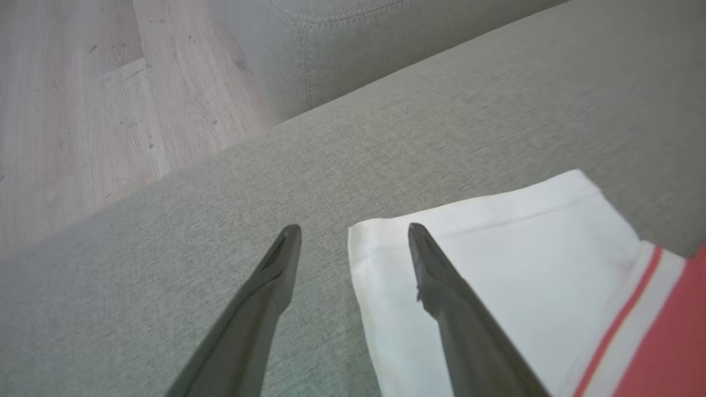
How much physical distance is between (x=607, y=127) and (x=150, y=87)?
92.7 cm

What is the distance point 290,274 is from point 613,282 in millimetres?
155

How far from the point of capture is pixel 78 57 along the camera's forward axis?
30.00 inches

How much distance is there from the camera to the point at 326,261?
145mm

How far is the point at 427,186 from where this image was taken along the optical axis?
0.520 ft

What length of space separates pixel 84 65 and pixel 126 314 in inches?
40.12

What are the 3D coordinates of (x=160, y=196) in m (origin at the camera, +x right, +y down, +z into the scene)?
(-0.133, -0.009, 0.183)

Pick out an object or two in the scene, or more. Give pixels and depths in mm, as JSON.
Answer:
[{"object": "white sleeve", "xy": [496, 264], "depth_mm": 134}]

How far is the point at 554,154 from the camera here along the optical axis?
0.160 metres

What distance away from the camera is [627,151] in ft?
0.516

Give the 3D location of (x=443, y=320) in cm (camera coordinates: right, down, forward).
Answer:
(2.5, 3.0, 7.3)

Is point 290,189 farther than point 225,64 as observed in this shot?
No

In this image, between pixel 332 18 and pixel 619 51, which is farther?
pixel 332 18

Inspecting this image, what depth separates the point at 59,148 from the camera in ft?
2.116

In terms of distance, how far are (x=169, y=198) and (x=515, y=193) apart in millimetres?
218

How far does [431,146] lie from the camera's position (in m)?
0.171

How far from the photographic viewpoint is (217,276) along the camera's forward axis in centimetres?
14.8

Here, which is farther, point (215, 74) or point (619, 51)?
point (215, 74)
